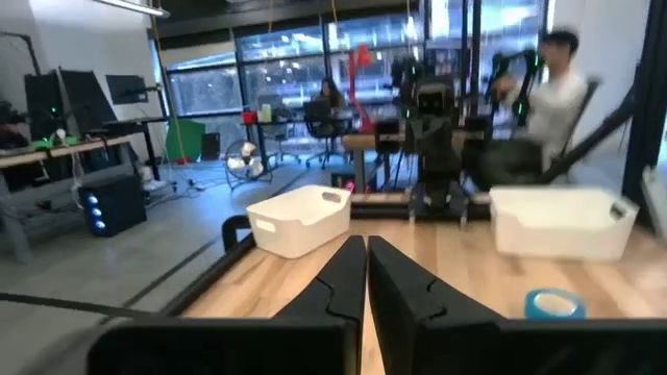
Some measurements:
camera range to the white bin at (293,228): 607mm
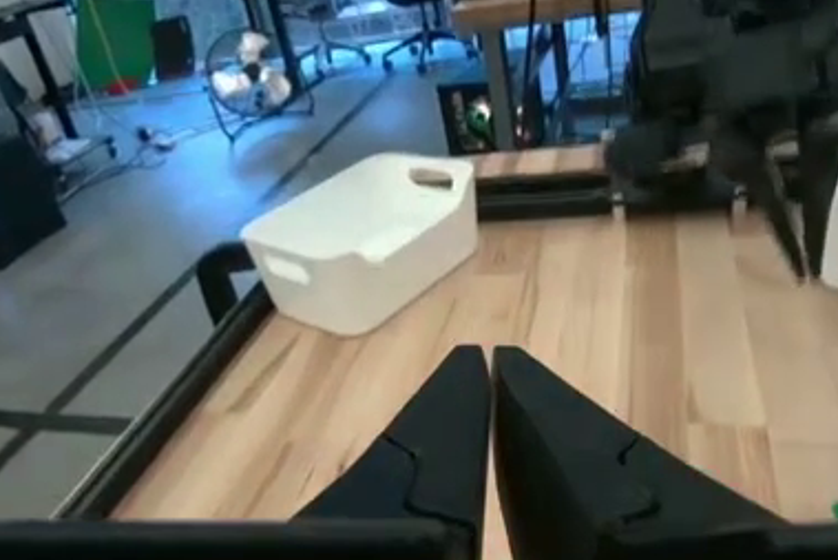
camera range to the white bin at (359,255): 568mm
